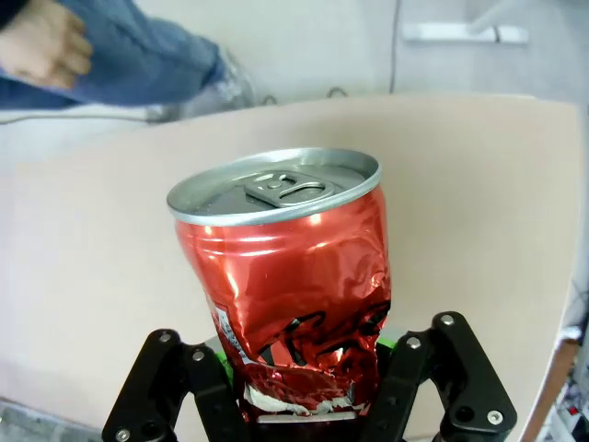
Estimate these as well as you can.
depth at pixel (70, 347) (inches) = 10.4
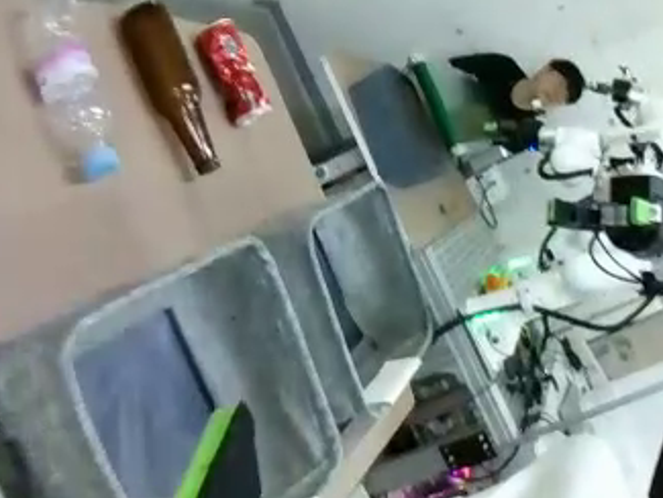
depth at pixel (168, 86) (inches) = 29.2
